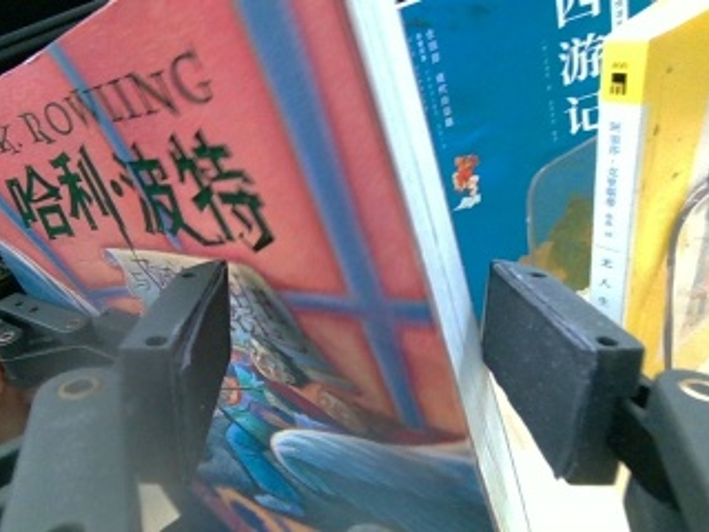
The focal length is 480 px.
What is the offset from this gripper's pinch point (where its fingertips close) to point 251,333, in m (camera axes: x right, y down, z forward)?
(-0.029, 0.013, 0.023)

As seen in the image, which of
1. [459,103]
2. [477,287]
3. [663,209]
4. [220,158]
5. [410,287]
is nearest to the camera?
[410,287]

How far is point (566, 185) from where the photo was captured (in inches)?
13.06

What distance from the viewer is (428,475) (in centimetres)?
12.2

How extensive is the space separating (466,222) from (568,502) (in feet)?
0.557

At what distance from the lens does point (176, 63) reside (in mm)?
106

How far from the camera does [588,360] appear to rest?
0.246 feet

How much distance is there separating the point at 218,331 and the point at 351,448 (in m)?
0.069

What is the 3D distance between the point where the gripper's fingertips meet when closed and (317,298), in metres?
0.014

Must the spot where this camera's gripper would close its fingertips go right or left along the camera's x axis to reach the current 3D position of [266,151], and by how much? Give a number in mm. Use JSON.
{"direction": "left", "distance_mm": 19}

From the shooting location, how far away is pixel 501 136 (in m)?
0.311

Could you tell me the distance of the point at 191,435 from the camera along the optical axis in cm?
7.7

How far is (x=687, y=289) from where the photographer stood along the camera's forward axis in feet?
0.828

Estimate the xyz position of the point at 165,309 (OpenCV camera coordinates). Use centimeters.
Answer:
(-3.3, 0.7, 8.1)

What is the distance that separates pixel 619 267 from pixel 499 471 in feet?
0.424

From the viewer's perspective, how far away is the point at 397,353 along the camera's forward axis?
9.5cm

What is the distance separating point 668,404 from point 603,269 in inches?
6.39

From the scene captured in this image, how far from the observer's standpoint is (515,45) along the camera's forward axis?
0.956 ft

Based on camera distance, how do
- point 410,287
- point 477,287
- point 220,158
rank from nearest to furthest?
point 410,287
point 220,158
point 477,287

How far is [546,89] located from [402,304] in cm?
26.9

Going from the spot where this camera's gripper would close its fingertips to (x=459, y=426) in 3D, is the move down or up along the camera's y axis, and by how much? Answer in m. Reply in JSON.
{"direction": "down", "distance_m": 0.025}

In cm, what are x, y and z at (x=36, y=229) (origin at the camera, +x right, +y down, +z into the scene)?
(-12.3, -1.4, 17.6)

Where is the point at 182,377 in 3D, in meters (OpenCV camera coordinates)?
(-0.026, 0.017, 0.072)

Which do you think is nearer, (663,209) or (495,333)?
(495,333)

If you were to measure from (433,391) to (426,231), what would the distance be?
0.032 metres

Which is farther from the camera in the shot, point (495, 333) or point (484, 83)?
point (484, 83)

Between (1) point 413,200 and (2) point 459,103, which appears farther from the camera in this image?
(2) point 459,103
